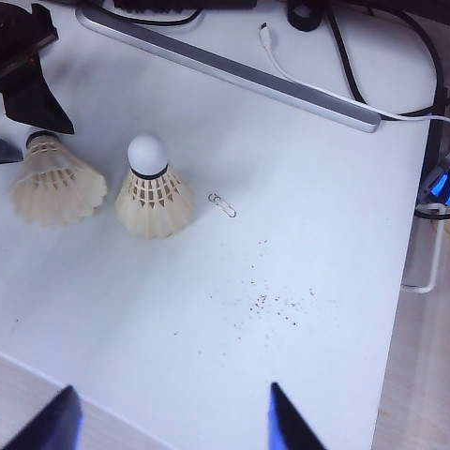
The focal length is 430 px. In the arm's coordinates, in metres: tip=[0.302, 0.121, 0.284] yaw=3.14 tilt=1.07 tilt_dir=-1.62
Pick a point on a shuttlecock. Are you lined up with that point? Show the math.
Shuttlecock: at (154, 202)
Going straight down, the gripper lands at: (181, 439)
Offset right in the image ≈ -0.028 m
Offset up in the image ≈ 0.149 m
Image right, in the arm's axes = (cos(yaw), sin(yaw)) = (cos(3.14), sin(3.14)) = (-1.000, 0.002)
Image up, in the arm's axes = (-sin(yaw), cos(yaw)) = (-0.002, -1.000)
Move = offset right × image right + offset up × image up = -0.028 × (-1.000, 0.002) + 0.149 × (-0.002, -1.000) = (0.028, -0.149) m
New position = tip + move = (0.302, 0.121) + (0.028, -0.149) = (0.330, -0.028) m
Distance to move = √(0.028² + (-0.149)²) = 0.152 m
Lined up (within 0.02 m)? 0.152 ≥ 0.02, so no
